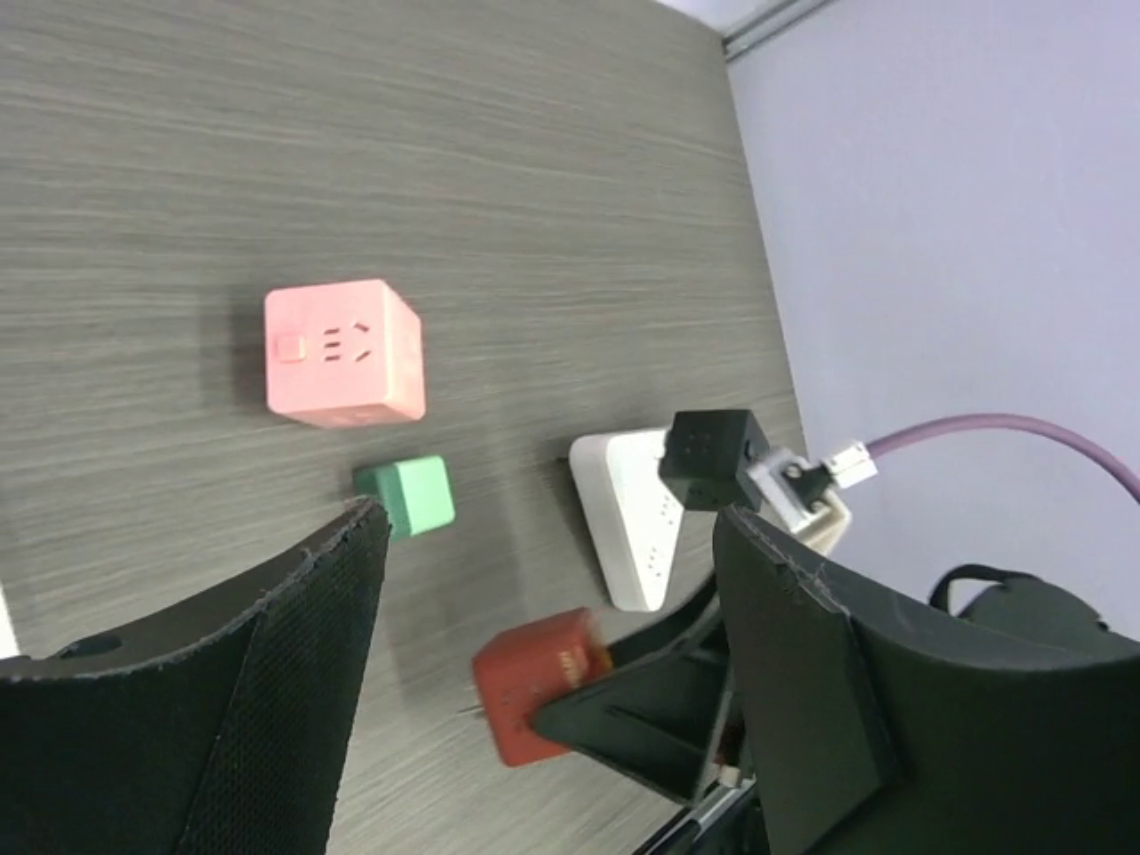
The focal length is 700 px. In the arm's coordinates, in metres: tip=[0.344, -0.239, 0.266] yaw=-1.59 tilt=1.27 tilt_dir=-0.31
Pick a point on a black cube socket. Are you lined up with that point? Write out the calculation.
Black cube socket: at (715, 446)
Going straight down, the gripper lands at: (194, 577)
Gap right in the image ≈ 0.305 m
Gap up in the image ≈ 0.101 m
Image right, in the arm's axes = (cos(yaw), sin(yaw)) = (cos(-1.59), sin(-1.59)) = (-0.019, -1.000)
Image up, in the arm's axes = (-sin(yaw), cos(yaw)) = (1.000, -0.019)
Move = gap right · image right + gap up · image up = 0.305 · (-0.019, -1.000) + 0.101 · (1.000, -0.019) = (0.095, -0.307) m
New position = tip + move = (0.344, -0.239) + (0.095, -0.307) = (0.439, -0.546) m
Distance to move = √(0.095² + (-0.307)²) = 0.321 m
Lined up (within 0.02 m)? 0.321 ≥ 0.02, so no
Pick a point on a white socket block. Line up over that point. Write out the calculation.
White socket block: at (631, 508)
Going straight down, the gripper lands at: (194, 577)
Gap right in the image ≈ 0.256 m
Gap up in the image ≈ 0.056 m
Image right, in the arm's axes = (cos(yaw), sin(yaw)) = (cos(-1.59), sin(-1.59)) = (-0.019, -1.000)
Image up, in the arm's axes = (-sin(yaw), cos(yaw)) = (1.000, -0.019)
Move = gap right · image right + gap up · image up = 0.256 · (-0.019, -1.000) + 0.056 · (1.000, -0.019) = (0.051, -0.257) m
New position = tip + move = (0.344, -0.239) + (0.051, -0.257) = (0.395, -0.496) m
Distance to move = √(0.051² + (-0.257)²) = 0.262 m
Lined up already (within 0.02 m)? 0.262 ≥ 0.02, so no
